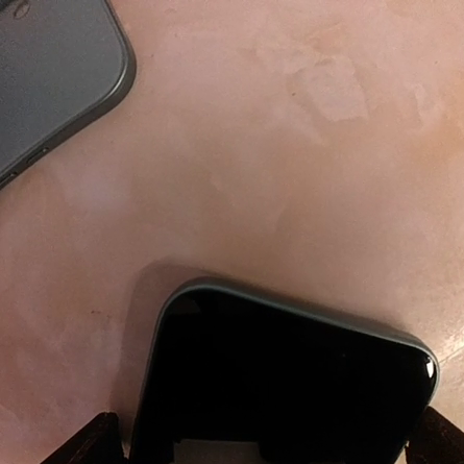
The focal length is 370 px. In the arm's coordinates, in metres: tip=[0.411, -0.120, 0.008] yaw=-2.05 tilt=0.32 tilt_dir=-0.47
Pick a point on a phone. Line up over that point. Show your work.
Phone: at (317, 393)
Where the gripper would land: (264, 433)
Gap right in the image ≈ 0.014 m
Gap up in the image ≈ 0.017 m
Image right, in the arm's axes = (cos(yaw), sin(yaw)) = (cos(-2.05), sin(-2.05)) = (-0.461, -0.887)
Image up, in the arm's axes = (-sin(yaw), cos(yaw)) = (0.887, -0.461)
Move = gap right × image right + gap up × image up = 0.014 × (-0.461, -0.887) + 0.017 × (0.887, -0.461) = (0.009, -0.020) m
Goal = tip + move = (0.411, -0.120) + (0.009, -0.020) = (0.420, -0.140) m
Length of the move = √(0.009² + (-0.020)²) = 0.022 m
Already lined up (within 0.02 m)? 0.022 ≥ 0.02, so no
